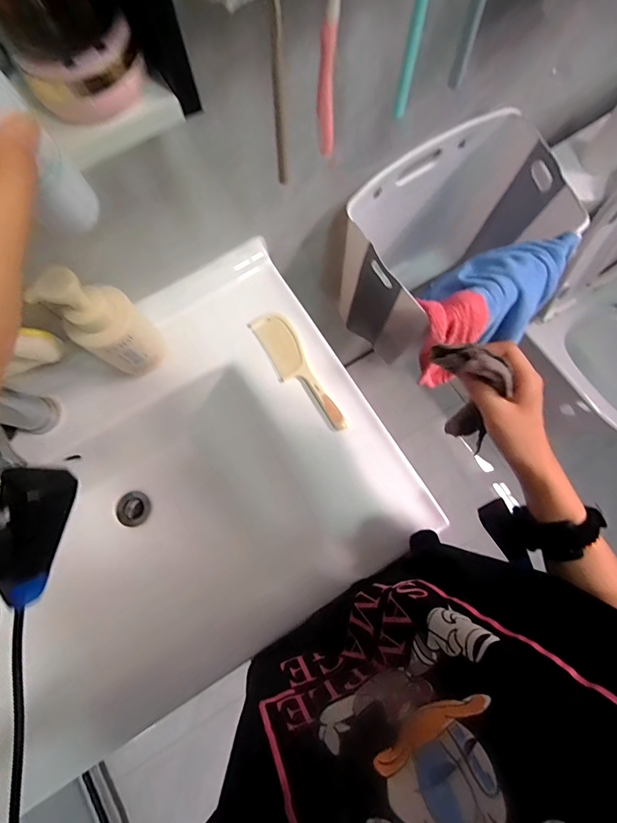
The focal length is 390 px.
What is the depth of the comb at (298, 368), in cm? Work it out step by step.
Edge pixels: (270, 314), (338, 432)
Physical span ≈ 19.2 cm
Span in pixels = √((338 − 270)² + (432 − 314)²) = 136 px
Depth = focal length × physical span / span in pixels = 390 × 19.2 / 136 = 55.1 cm
